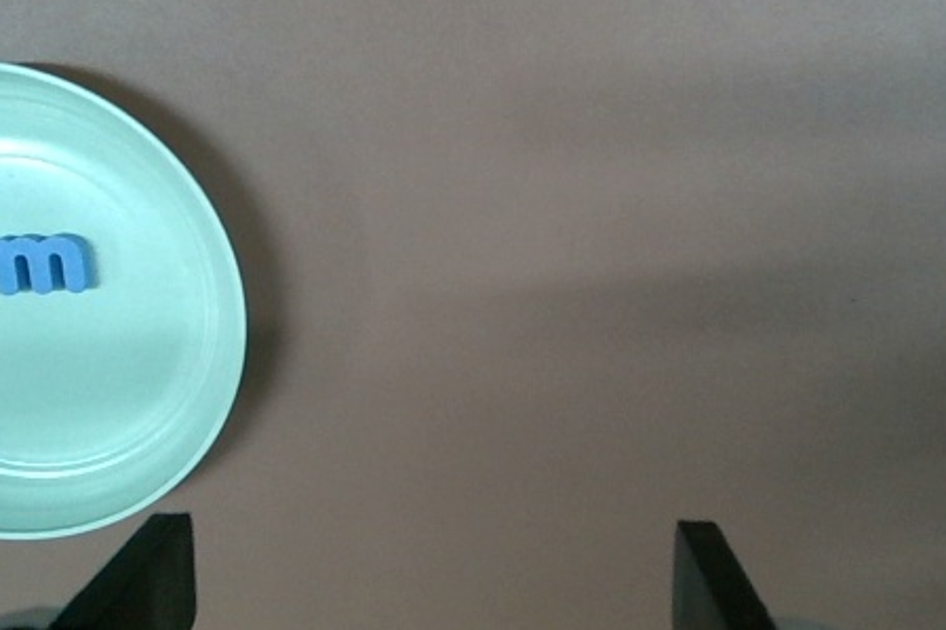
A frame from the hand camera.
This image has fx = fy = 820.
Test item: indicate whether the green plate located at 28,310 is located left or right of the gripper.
left
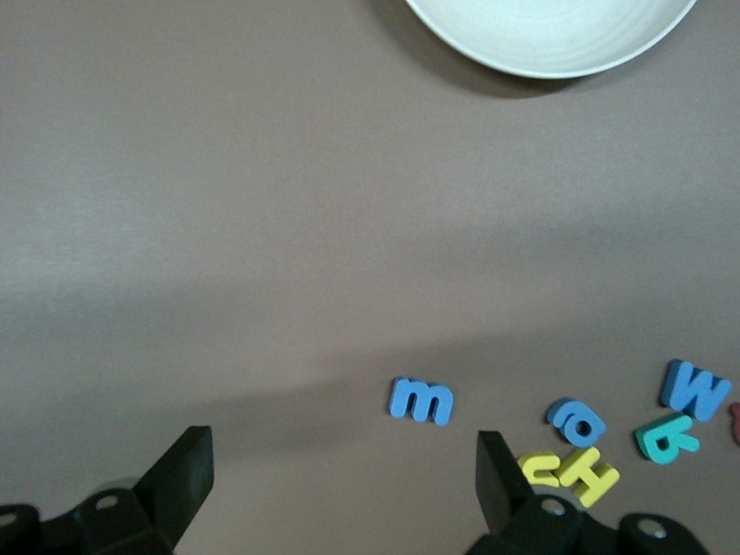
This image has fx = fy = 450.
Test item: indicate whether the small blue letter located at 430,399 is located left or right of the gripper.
right
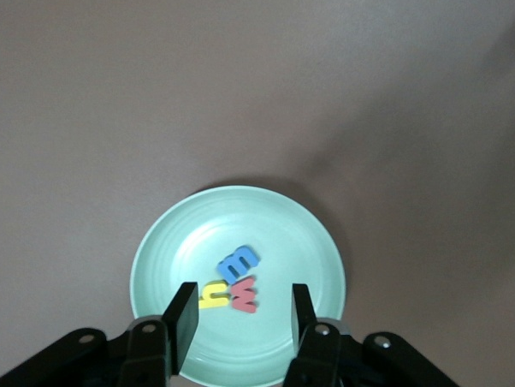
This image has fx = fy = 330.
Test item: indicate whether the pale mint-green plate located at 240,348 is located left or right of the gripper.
left
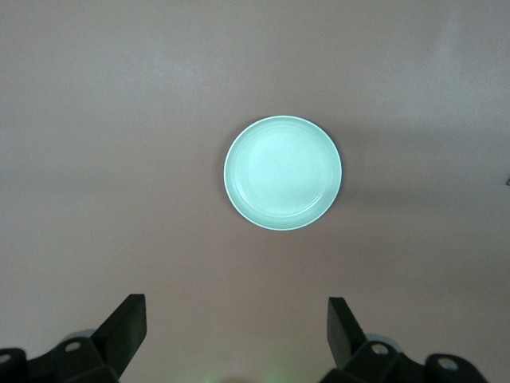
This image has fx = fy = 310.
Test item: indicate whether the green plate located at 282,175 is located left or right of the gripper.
right
